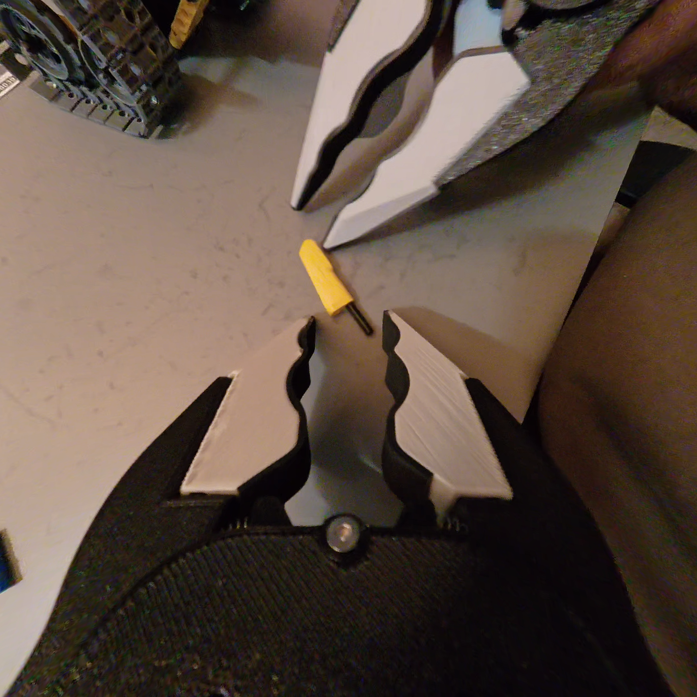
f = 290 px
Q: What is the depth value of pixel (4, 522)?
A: I'd say 129 millimeters.
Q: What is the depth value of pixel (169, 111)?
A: I'd say 185 millimeters.
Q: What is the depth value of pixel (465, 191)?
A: I'd say 178 millimeters.
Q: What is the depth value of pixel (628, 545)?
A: I'd say 108 millimeters.
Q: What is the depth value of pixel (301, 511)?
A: I'd say 134 millimeters.
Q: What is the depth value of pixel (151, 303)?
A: I'd say 155 millimeters.
